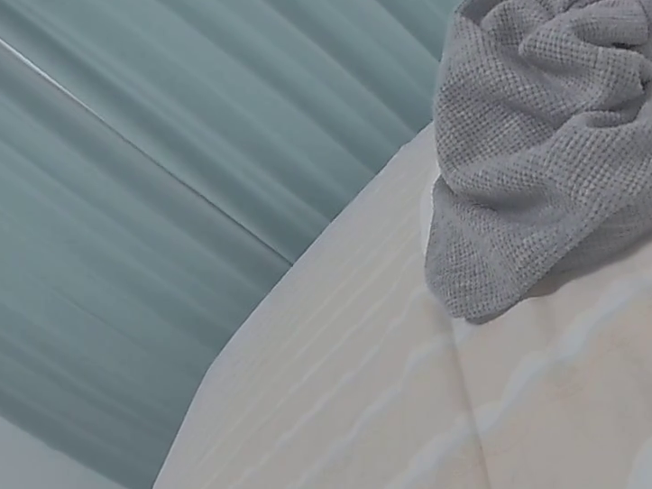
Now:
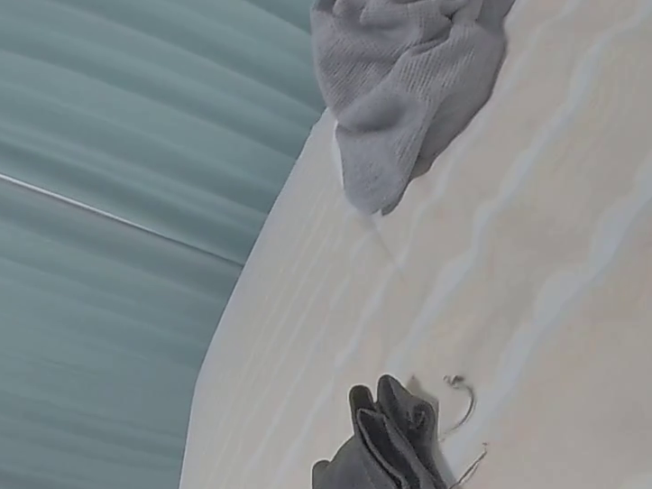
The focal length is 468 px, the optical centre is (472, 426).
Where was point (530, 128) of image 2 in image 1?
out of view
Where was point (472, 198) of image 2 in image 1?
[635, 398]
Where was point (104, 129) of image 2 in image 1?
[191, 84]
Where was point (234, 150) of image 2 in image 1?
[316, 146]
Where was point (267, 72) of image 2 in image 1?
[371, 77]
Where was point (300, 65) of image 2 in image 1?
[407, 79]
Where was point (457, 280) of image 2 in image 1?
out of view
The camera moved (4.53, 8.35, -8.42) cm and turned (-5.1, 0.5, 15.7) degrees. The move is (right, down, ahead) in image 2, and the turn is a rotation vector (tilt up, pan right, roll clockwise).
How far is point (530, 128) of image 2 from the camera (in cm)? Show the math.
Match in image 1: out of view, so can't triangulate
Depth by eye ≈ 20.6 cm
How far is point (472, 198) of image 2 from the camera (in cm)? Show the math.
Match in image 1: (635, 398)
Lens distortion: too large to triangulate
Depth by eye ≈ 23.0 cm
